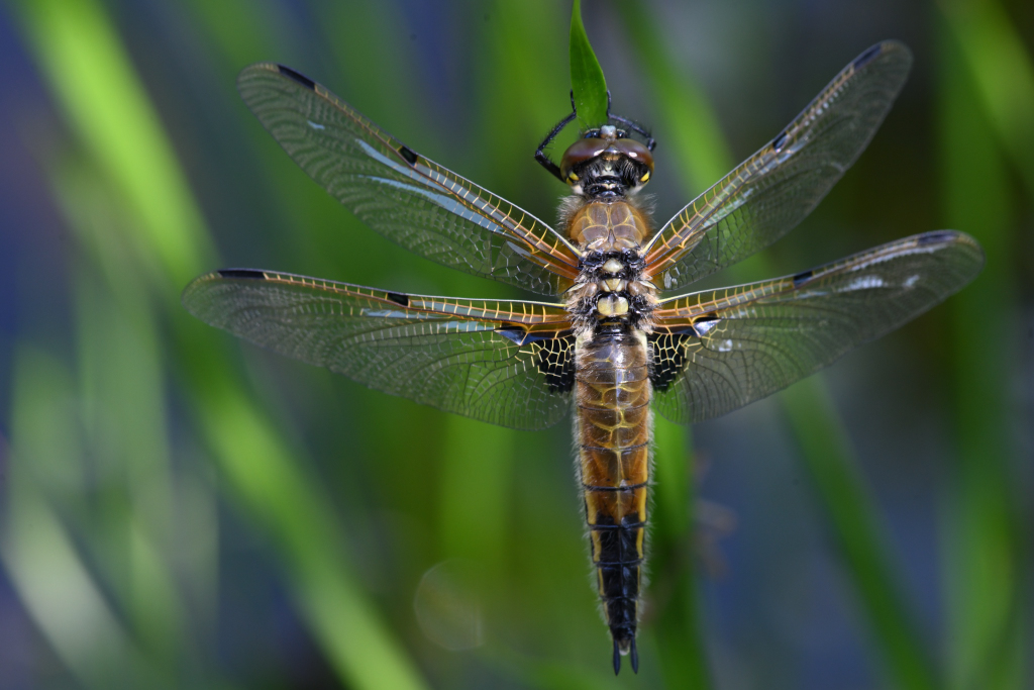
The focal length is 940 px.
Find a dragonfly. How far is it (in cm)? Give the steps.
Position in the image: (592, 290)
Edges: (188, 290), (957, 290)
Apparent span = 957 - 188 = 769 px
Actual span: about 6.3 cm
Depth = focal length * actual span / apparent span = 940 * 6.3 / 769 = 7.7 cm
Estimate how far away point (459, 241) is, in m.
0.077
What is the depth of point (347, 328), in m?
0.076
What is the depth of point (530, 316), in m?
0.077
